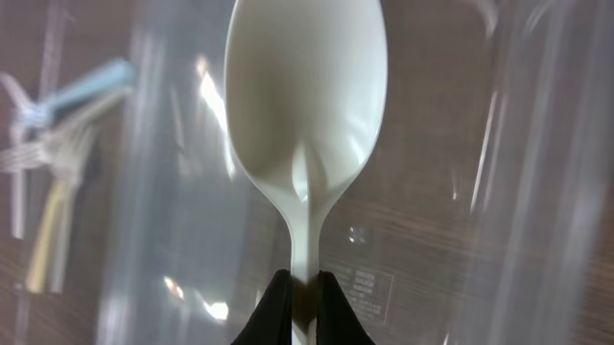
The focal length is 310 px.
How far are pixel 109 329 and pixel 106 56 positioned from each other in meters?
0.241

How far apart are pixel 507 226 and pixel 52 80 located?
406 millimetres

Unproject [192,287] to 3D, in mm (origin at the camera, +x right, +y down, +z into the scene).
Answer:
(-83, 87, 231)

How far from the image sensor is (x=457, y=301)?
0.163 m

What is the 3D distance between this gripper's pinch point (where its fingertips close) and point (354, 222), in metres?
0.096

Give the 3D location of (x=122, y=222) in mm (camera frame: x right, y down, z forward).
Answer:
(-155, 44, 263)

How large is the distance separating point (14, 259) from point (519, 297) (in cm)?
44.3

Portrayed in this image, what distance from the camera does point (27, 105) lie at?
324mm

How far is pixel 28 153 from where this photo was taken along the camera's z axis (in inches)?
12.58

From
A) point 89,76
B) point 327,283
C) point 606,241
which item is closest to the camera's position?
point 327,283

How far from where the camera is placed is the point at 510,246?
0.154 metres

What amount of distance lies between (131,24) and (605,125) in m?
0.333

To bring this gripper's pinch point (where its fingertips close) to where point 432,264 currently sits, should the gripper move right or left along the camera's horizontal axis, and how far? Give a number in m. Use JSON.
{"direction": "right", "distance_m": 0.070}

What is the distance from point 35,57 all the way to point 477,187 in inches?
16.78

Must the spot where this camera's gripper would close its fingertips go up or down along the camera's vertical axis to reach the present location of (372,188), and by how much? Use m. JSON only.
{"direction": "up", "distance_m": 0.025}

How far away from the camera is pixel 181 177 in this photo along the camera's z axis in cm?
23.9

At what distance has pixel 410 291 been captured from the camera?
0.564 feet

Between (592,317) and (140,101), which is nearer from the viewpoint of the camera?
(592,317)

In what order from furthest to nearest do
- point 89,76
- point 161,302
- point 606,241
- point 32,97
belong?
point 32,97 → point 89,76 → point 161,302 → point 606,241

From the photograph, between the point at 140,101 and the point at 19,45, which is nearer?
the point at 140,101

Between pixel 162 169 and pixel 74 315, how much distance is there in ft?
0.558

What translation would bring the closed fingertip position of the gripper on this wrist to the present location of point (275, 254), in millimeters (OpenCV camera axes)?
(-18, 20, 110)

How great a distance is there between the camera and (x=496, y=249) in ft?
0.514

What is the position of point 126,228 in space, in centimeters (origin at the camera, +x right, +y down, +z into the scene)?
(-15.0, 4.8, 26.1)

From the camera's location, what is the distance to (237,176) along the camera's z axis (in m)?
0.219

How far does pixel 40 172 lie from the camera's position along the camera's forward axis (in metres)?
0.310

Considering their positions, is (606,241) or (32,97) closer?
(606,241)
